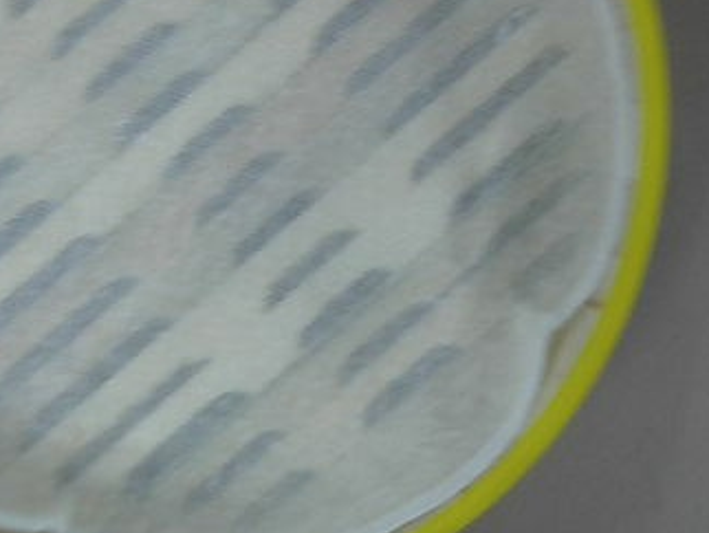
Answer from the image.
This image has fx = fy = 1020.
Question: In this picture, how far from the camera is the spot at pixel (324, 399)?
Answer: ~267 mm

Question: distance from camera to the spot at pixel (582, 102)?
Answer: ~254 mm

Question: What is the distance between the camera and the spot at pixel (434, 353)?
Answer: ~265 mm

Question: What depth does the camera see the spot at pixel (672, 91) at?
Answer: ~286 mm

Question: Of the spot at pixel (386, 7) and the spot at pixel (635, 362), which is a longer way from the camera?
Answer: The spot at pixel (635, 362)

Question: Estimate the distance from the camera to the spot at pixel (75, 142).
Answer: ~253 mm

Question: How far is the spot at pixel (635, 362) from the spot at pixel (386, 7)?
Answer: ~127 mm

